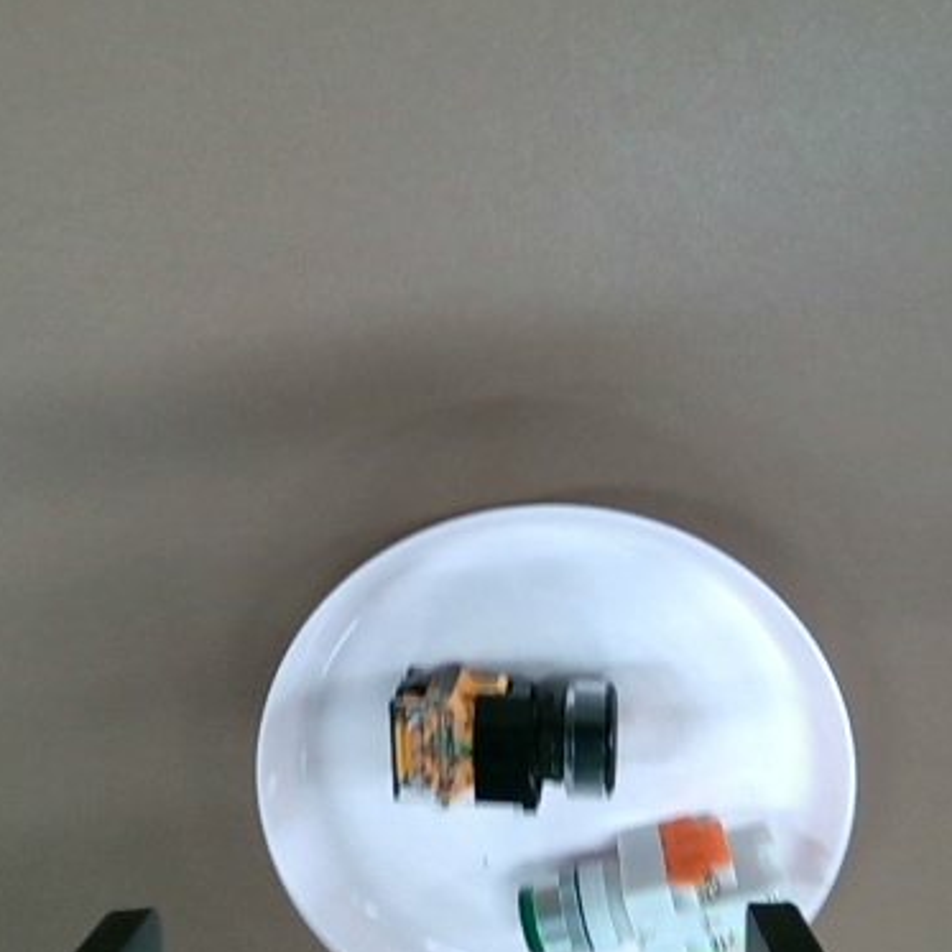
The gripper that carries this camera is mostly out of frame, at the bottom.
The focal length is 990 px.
Follow the gripper's pointing line: does it get within 0.8 in of the plate at (x=537, y=608)? (Y/N)
N

how far do the fingers have to go forward to get to the plate at (x=537, y=608)
(in inches) Round it. Reply in plain English.
Approximately 6 in.

What's the distance between the gripper's fingertips and the orange switch at (x=504, y=736) (inches)? Round it. Reply in plain English.
Something like 5 in.

